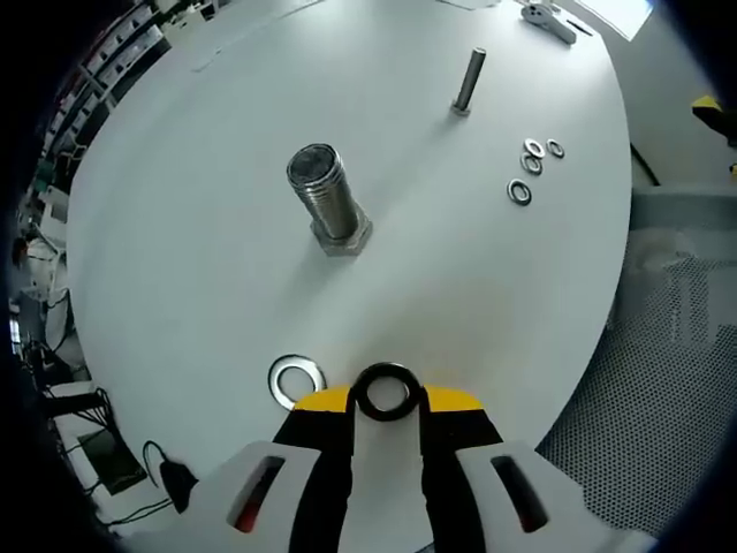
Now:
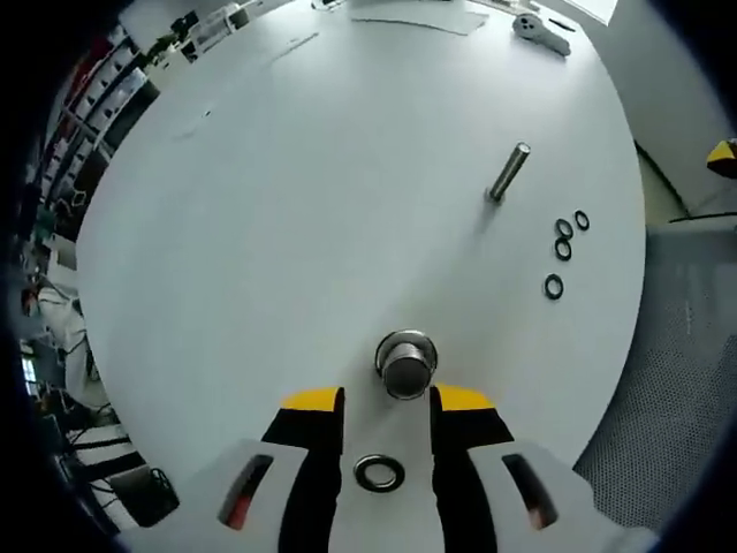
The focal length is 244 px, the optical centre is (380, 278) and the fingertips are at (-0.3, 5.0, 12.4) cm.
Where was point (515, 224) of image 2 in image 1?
[480, 136]
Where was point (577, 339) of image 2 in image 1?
[549, 257]
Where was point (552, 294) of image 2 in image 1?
[517, 199]
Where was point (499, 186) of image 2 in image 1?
[463, 95]
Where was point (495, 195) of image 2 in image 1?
[460, 105]
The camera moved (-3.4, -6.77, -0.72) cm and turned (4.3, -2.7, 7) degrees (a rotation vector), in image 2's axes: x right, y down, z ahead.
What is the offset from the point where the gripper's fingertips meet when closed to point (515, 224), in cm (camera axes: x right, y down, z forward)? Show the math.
Match in image 1: (480, 136)
Lens distortion: too large to triangulate
Estimated depth ≈ 16.5 cm
Right of the camera ≈ 10.4 cm
Down from the camera ≈ -4.2 cm
From the fingertips = (right, down, depth) − fingertips = (10.4, -4.2, 16.5) − (-0.3, 5.0, 12.4) = (10.7, -9.2, 4.1) cm
Would closing now pinch that exact spot? no
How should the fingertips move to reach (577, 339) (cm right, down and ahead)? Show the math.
Match in image 1: (549, 257)
Lens distortion: too large to triangulate
Estimated depth ≈ 14.2 cm
Right of the camera ≈ 15.6 cm
Down from the camera ≈ 4.8 cm
From the fingertips = (right, down, depth) − fingertips = (15.6, 4.8, 14.2) − (-0.3, 5.0, 12.4) = (15.9, -0.2, 1.8) cm
Would closing now pinch that exact spot? no
